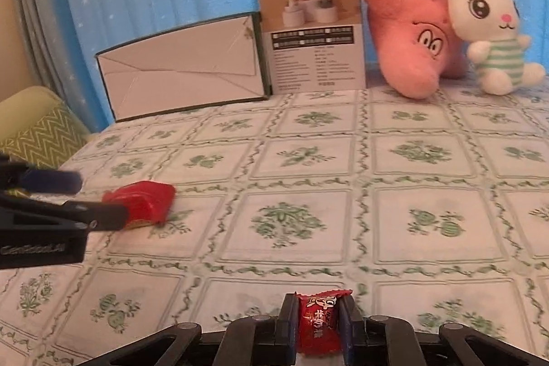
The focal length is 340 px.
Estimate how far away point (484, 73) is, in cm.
37.4
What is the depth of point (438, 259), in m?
0.194
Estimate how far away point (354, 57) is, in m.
0.418
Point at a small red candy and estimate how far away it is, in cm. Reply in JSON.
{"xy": [318, 323], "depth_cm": 12.7}
